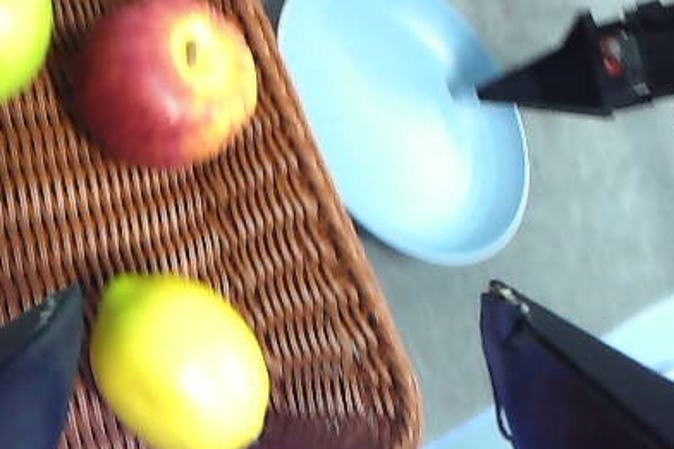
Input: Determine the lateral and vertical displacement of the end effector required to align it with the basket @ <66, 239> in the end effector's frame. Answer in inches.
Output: 3.6 inches left, then 3.1 inches down
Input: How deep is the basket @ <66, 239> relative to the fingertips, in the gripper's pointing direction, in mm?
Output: about 181 millimeters
